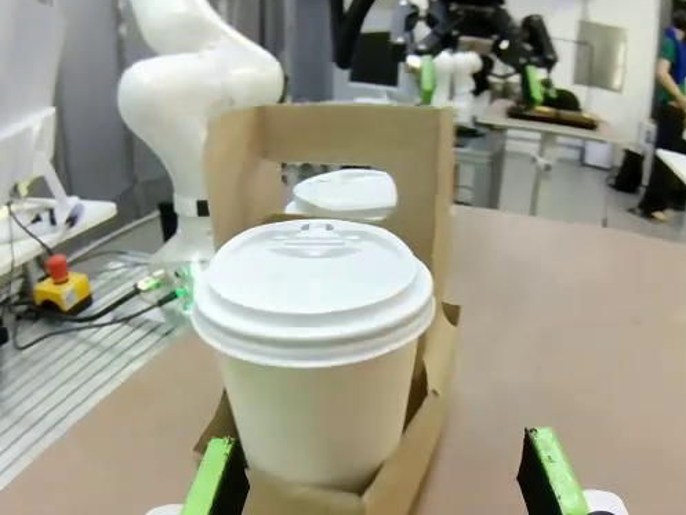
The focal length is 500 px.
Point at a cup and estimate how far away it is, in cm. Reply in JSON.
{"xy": [315, 311], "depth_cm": 15.2}
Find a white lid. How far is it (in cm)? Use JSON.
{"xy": [296, 292], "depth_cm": 15.8}
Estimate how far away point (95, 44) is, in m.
2.834
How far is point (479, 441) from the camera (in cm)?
34.1
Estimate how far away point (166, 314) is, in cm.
77.2
